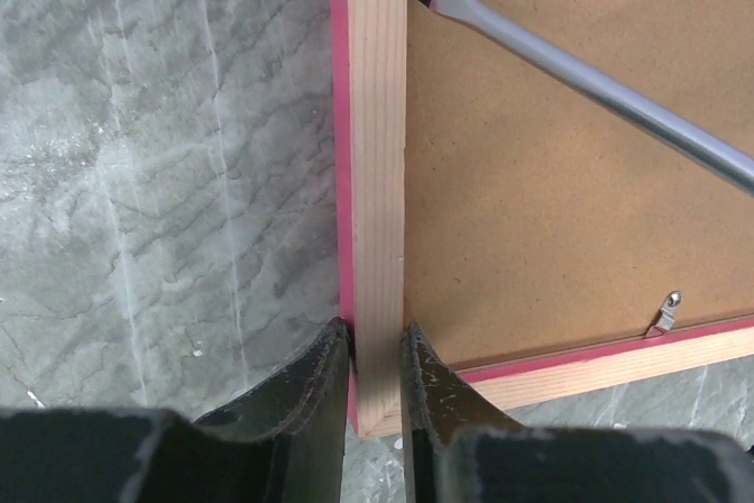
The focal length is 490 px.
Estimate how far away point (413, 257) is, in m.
0.146
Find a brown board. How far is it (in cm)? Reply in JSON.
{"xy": [569, 221], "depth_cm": 16.2}
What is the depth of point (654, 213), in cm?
17.4
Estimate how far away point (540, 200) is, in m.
0.155
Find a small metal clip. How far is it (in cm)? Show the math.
Position in the image: (665, 320)
Endpoints: (655, 335), (680, 293)
Apparent size = √((680 − 655)² + (335 − 293)²) = 49 px
Actual size ≈ 2.0 cm
Depth = focal length × actual size / apparent size = 490 × 2.0 / 49 = 20.0 cm
